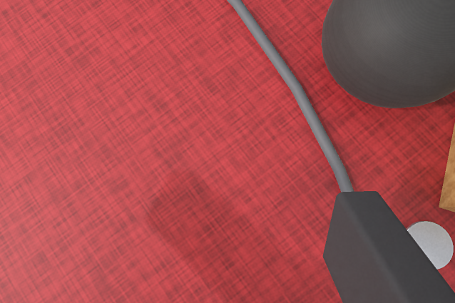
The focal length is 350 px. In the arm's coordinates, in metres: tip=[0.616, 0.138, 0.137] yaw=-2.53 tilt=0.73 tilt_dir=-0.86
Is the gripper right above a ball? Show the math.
Ball: at (409, 31)
Going straight down, the gripper lands at: (180, 222)
Gap right in the picture ≈ 0.078 m
Gap up in the picture ≈ 0.058 m
Picture right, in the arm's axes = (cos(yaw), sin(yaw)) = (cos(-2.53), sin(-2.53)) = (-0.819, -0.574)
Picture up, in the arm's axes = (-sin(yaw), cos(yaw)) = (0.574, -0.819)
Move = gap right × picture right + gap up × picture up = 0.078 × (-0.819, -0.574) + 0.058 × (0.574, -0.819) = (-0.031, -0.092) m
Goal = tip + move = (0.616, 0.138) + (-0.031, -0.092) = (0.585, 0.046) m
Length of the move = √((-0.031)² + (-0.092)²) = 0.097 m
Lined up (within 0.02 m)? 0.097 ≥ 0.02, so no
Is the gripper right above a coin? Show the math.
Coin: at (433, 242)
Going straight down, the gripper lands at: (180, 222)
Gap right in the picture ≈ 0.102 m
Gap up in the picture ≈ -0.009 m
Picture right, in the arm's axes = (cos(yaw), sin(yaw)) = (cos(-2.53), sin(-2.53)) = (-0.819, -0.574)
Picture up, in the arm's axes = (-sin(yaw), cos(yaw)) = (0.574, -0.819)
Move = gap right × picture right + gap up × picture up = 0.102 × (-0.819, -0.574) + (-0.009) × (0.574, -0.819) = (-0.089, -0.051) m
Goal = tip + move = (0.616, 0.138) + (-0.089, -0.051) = (0.527, 0.087) m
Length of the move = √((-0.089)² + (-0.051)²) = 0.103 m
Lined up (within 0.02 m)? 0.103 ≥ 0.02, so no
